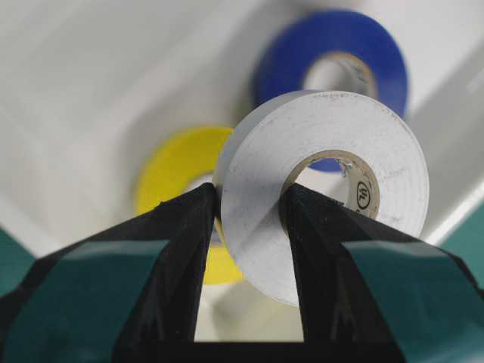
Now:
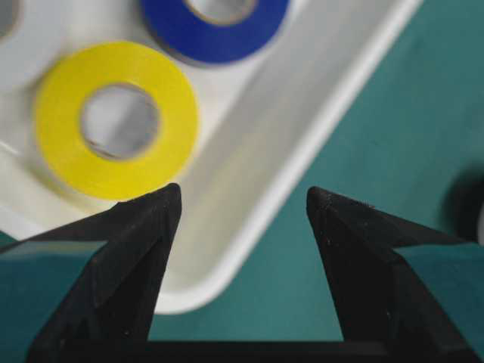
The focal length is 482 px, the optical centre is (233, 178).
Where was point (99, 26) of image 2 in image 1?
[218, 105]
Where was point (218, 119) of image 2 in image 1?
hidden
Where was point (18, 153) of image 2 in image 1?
[110, 210]
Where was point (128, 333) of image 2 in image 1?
on the gripper
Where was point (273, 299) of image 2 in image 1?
out of view
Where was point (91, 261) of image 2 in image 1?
on the gripper
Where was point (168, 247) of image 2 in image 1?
on the gripper
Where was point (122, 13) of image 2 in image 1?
[242, 97]
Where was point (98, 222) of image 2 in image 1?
on the gripper
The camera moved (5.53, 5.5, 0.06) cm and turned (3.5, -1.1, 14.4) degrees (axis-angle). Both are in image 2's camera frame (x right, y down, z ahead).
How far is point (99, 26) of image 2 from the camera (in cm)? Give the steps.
In image 1: (218, 105)
Lens distortion: small
Without the rotation = (218, 105) rotated by (-3.5, 1.1, -14.4) degrees = (213, 139)
Shift in x = 213 - 99 = 114 px
Pixels from centre = 213 - 233 = -20 px
Depth = (focal length * move right - pixels from centre * move ahead) / shift = (482 * 5.53 - (-20) * 0.06) / 114 = (2665.46 - (-1.2)) / 114 = 2666.66 / 114 = 23.4 cm
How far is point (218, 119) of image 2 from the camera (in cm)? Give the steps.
In image 1: hidden, so can't triangulate
Estimated depth ~ 25.0 cm
